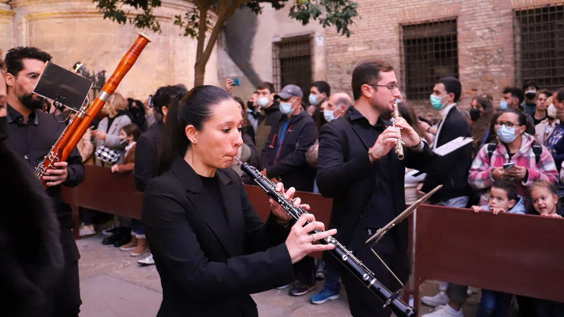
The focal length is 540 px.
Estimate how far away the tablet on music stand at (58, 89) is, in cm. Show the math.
Opposite edges: (39, 76), (86, 97)
Real size ≈ 32.0 cm
Size in pixels = √((86 - 39)² + (97 - 76)²) = 51 px
Distance = focal length · real size / size in pixels = 540 · 32.0 / 51 = 338.8 cm
